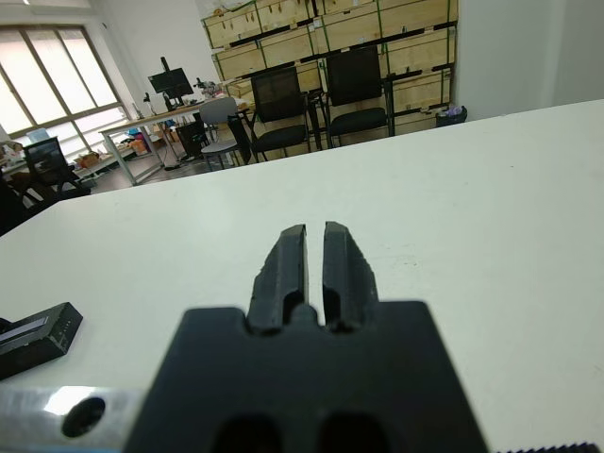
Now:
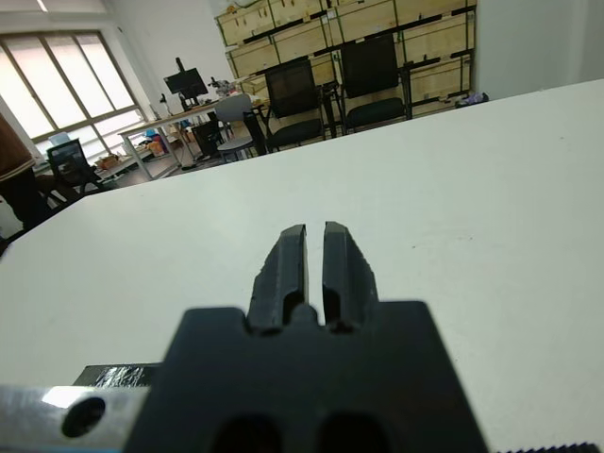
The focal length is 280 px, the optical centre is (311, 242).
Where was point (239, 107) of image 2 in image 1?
[224, 110]
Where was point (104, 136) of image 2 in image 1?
[84, 133]
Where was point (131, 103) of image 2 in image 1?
[114, 100]
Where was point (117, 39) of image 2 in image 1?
[101, 35]
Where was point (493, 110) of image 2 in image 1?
[456, 135]
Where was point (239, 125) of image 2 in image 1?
[223, 127]
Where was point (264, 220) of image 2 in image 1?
[234, 237]
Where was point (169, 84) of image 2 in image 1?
[153, 83]
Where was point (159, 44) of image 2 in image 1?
[145, 42]
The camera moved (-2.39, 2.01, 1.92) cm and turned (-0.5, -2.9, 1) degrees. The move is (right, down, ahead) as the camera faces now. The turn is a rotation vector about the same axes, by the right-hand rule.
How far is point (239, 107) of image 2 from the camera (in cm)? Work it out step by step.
Match in image 1: (224, 110)
Lens distortion: small
Without the rotation = (224, 110) rotated by (0.5, 2.9, -1) degrees = (237, 110)
Parallax in y = 110 - 107 = 3 px, too small to triangulate
Depth by eye ≈ 229.0 cm
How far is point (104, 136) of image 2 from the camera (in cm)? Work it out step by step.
Match in image 1: (84, 133)
Lens distortion: small
Without the rotation = (84, 133) rotated by (0.5, 2.9, -1) degrees = (104, 138)
Parallax in y = 138 - 136 = 2 px, too small to triangulate
Depth by eye ≈ 400.6 cm
